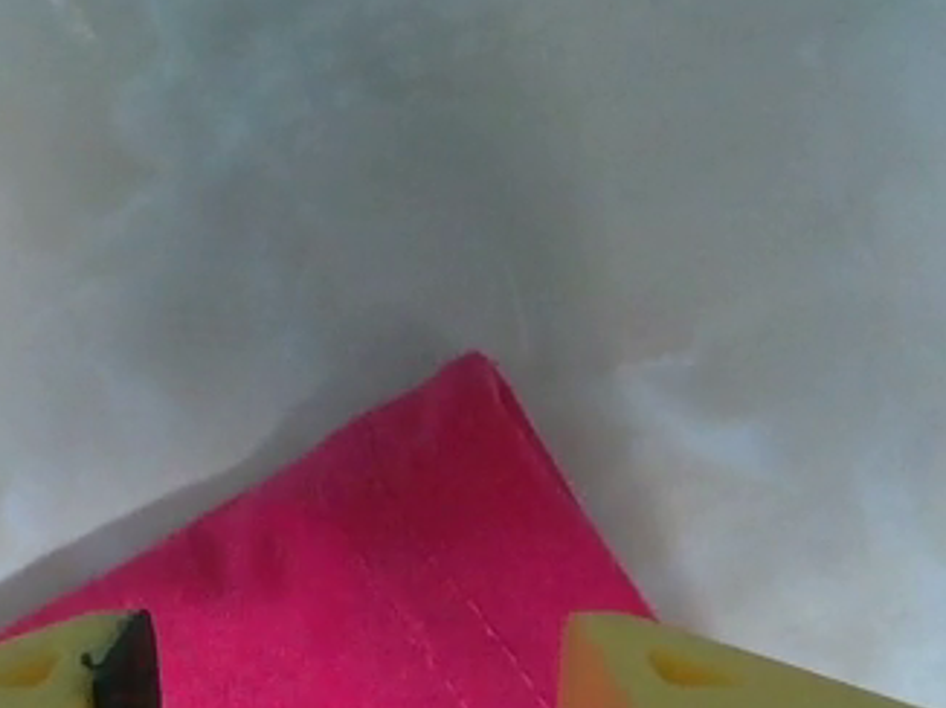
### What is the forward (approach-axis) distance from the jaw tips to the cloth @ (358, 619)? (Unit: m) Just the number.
0.023

